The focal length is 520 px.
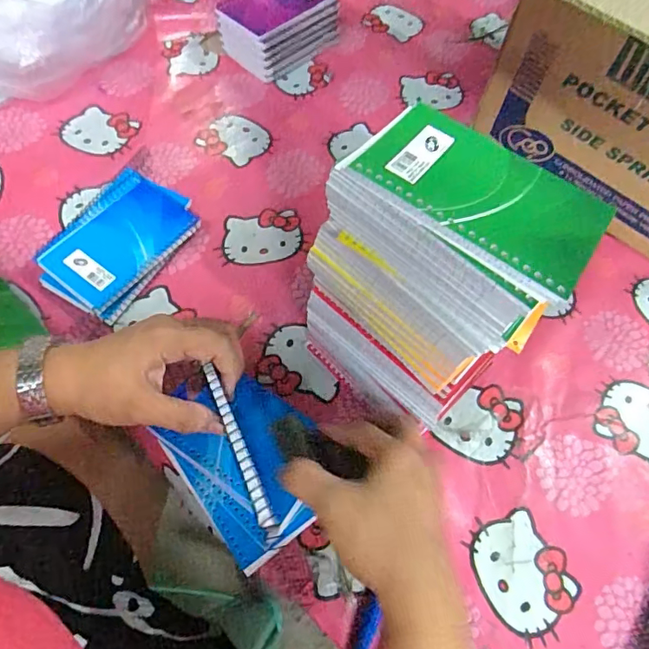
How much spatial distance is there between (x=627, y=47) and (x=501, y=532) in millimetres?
419

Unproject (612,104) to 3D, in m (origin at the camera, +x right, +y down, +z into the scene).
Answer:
(0.267, -0.203, 0.477)

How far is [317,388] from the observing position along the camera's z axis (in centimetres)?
46.5

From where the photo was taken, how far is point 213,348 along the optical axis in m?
0.34

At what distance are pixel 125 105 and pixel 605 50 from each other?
509mm

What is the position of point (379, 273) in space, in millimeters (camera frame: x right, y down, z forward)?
(36, -33, 334)

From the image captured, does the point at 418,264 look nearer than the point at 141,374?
Yes

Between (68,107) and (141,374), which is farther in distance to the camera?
(68,107)

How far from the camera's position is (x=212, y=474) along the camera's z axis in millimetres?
403

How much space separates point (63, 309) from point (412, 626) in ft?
1.33

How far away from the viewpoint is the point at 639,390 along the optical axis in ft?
1.57

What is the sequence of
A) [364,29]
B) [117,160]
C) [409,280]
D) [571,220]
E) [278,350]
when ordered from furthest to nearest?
[364,29] > [117,160] > [278,350] > [409,280] > [571,220]

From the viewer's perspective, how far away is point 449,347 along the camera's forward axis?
325 mm

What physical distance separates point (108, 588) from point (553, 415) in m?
0.41

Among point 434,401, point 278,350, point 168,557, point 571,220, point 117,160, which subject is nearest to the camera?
point 571,220

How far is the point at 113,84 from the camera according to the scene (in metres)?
0.63

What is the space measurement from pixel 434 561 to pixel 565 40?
0.46 metres

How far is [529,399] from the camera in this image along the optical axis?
0.47m

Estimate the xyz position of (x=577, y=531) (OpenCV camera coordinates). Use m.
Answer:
(0.205, 0.168, 0.418)

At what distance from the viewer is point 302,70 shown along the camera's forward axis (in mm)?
661

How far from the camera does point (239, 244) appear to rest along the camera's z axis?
0.53m

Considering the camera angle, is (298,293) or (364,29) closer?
(298,293)

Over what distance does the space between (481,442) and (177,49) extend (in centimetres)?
59.9
